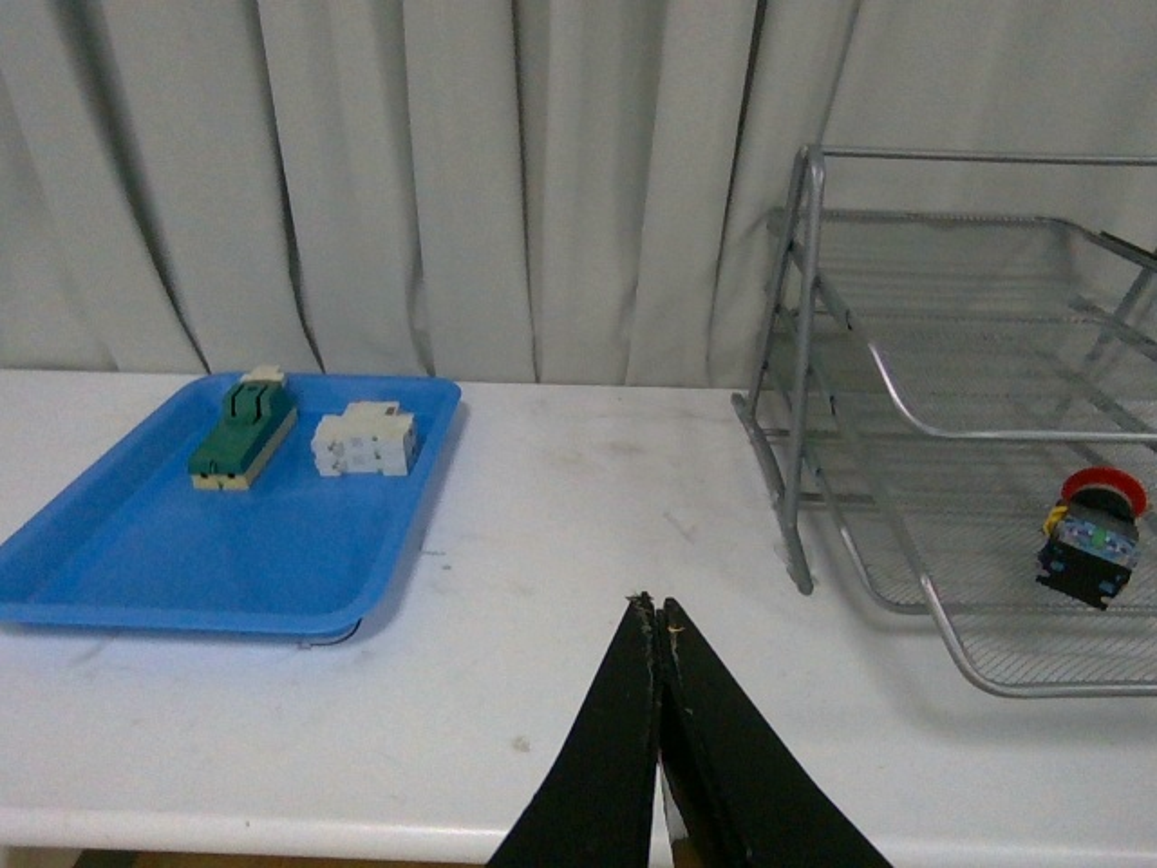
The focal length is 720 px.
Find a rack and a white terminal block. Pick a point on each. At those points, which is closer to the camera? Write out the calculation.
Rack: pixel (933, 425), depth ≈ 36.5 cm
White terminal block: pixel (371, 438), depth ≈ 59.0 cm
Comparison: 36.5 < 59.0
Closer: rack
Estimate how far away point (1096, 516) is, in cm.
36.7
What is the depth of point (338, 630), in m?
0.437
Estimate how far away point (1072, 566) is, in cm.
35.4
